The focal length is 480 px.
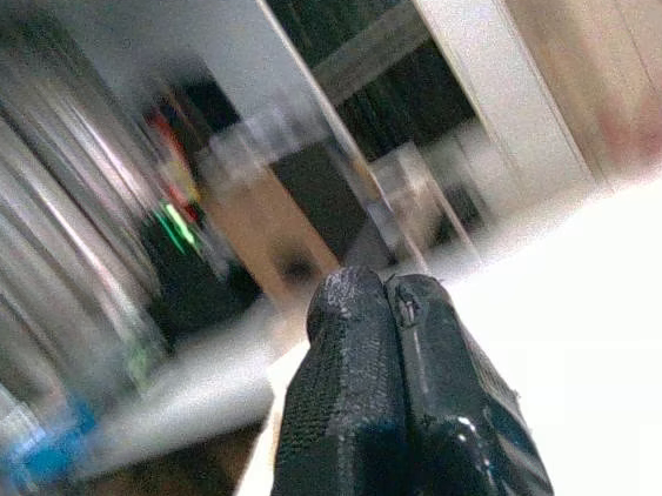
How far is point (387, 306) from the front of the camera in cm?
8.1

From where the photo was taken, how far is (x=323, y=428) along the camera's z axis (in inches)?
2.34

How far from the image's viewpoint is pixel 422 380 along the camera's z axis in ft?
0.207

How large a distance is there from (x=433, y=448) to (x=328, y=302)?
0.032m

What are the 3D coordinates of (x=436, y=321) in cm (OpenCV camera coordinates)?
(1.6, 1.1, 7.3)

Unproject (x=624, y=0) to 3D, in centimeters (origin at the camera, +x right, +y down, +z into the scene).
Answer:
(52.8, -44.6, 84.6)

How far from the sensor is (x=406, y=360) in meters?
0.068

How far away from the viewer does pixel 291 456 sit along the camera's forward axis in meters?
0.060

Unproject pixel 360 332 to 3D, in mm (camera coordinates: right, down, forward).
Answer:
(4, 13, 72)

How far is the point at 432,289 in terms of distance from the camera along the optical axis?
3.21 inches

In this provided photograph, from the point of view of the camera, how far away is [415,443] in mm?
59

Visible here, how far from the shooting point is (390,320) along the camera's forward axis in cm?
7.7

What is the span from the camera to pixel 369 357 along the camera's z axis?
6.7 cm
